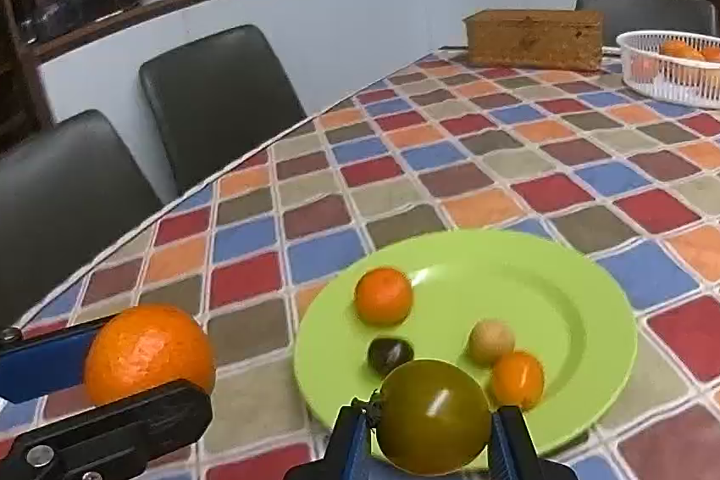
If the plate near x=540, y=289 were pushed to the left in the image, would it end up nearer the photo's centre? yes
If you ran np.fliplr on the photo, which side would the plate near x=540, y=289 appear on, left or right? left
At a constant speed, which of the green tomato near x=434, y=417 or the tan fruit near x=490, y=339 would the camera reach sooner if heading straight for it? the green tomato
